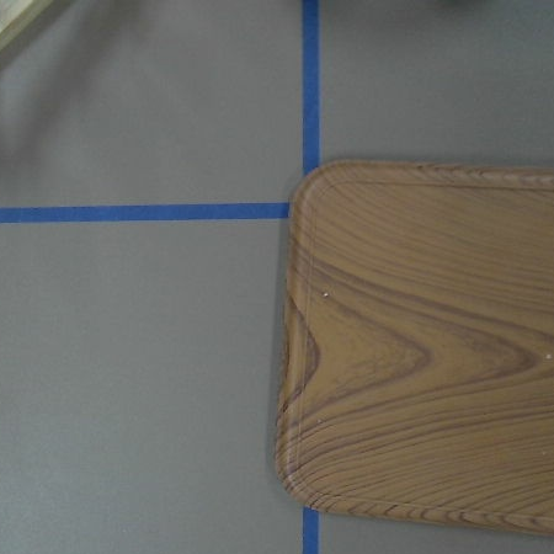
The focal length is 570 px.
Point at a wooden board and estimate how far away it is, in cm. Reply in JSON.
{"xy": [435, 405], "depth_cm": 33.7}
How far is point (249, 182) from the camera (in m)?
0.357
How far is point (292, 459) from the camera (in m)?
0.353
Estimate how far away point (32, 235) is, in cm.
37.5
